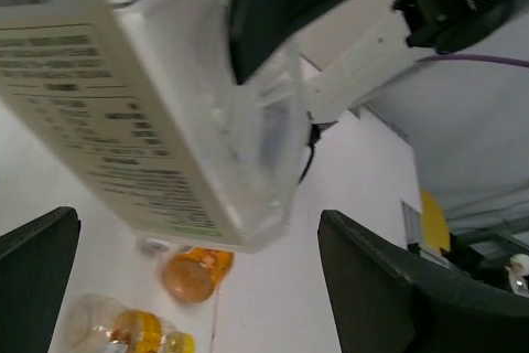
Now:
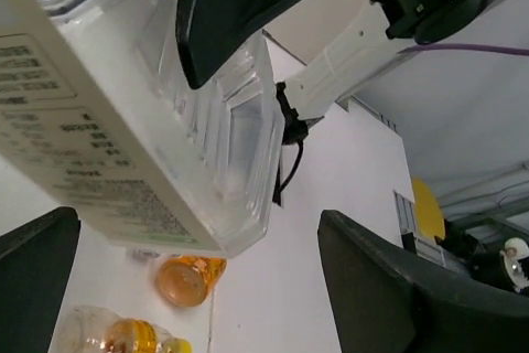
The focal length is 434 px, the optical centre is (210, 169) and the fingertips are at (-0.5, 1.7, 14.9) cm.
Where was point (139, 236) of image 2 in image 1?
[163, 226]
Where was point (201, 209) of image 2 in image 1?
[229, 203]
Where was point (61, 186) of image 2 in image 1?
[95, 173]
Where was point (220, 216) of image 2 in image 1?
[246, 212]
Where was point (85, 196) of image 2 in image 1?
[117, 184]
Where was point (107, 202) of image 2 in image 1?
[138, 191]
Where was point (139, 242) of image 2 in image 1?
[162, 232]
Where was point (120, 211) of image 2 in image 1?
[149, 200]
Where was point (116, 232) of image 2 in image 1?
[140, 221]
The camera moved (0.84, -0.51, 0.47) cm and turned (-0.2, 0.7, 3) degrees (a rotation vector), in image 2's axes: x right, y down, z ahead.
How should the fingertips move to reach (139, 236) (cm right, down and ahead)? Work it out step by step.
Same point in image 1: (163, 226)
Lens distortion: small
Without the rotation = (163, 226) rotated by (0.2, -0.7, -3) degrees = (161, 227)
Disparity in x = 161 - 139 = 22 px
Pixels from centre = 161 - 210 = -49 px
Depth = (focal length * move right - pixels from centre * move ahead) / disparity = (434 * 0.84 - (-49) * 0.47) / 22 = (364.56 - (-23.03)) / 22 = 387.59 / 22 = 17.6 cm
Right of the camera = (x - centre x) * depth / focal length = (139 - 210) * 17.6 / 434 = -2.9 cm
Down from the camera = (y - centre y) * depth / focal length = (236 - 169) * 17.6 / 434 = 2.7 cm
From the fingertips = (right, down, depth) - fingertips = (-2.9, 2.7, 17.6) - (-0.5, 1.7, 14.9) = (-2.4, 1.0, 2.7) cm
If I closed now, would that point be between the fingertips? no
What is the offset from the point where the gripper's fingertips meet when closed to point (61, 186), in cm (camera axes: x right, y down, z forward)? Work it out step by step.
Same point in image 1: (95, 173)
Lens distortion: small
Without the rotation = (95, 173) rotated by (0.2, -0.7, -3) degrees = (90, 178)
Disparity in x = 90 - 61 = 29 px
Pixels from centre = 90 - 210 = -120 px
Depth = (focal length * move right - pixels from centre * move ahead) / disparity = (434 * 0.84 - (-120) * 0.47) / 29 = (364.56 - (-56.4)) / 29 = 420.96 / 29 = 14.5 cm
Right of the camera = (x - centre x) * depth / focal length = (61 - 210) * 14.5 / 434 = -5.0 cm
Down from the camera = (y - centre y) * depth / focal length = (186 - 169) * 14.5 / 434 = 0.6 cm
From the fingertips = (right, down, depth) - fingertips = (-5.0, 0.6, 14.5) - (-0.5, 1.7, 14.9) = (-4.5, -1.1, -0.4) cm
If I closed now, would that point be between the fingertips? maybe
